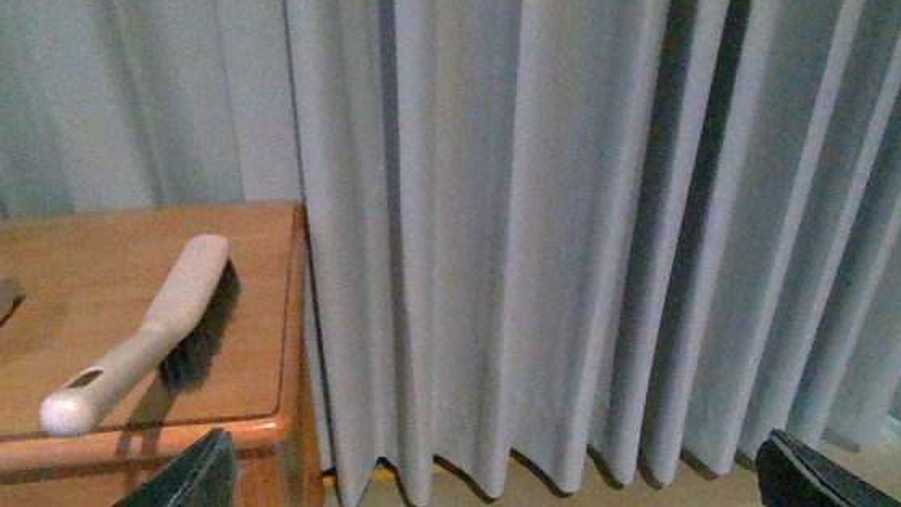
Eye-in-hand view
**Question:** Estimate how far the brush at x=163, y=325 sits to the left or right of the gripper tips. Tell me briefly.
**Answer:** About 18.1cm left.

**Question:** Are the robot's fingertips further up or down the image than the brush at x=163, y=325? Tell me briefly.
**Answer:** The robot's fingertips are further down in the image.

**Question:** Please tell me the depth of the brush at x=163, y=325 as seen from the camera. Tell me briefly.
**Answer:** Close to 40.1cm.

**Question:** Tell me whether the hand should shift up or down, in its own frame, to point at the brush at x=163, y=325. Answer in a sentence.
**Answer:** Move the gripper down.

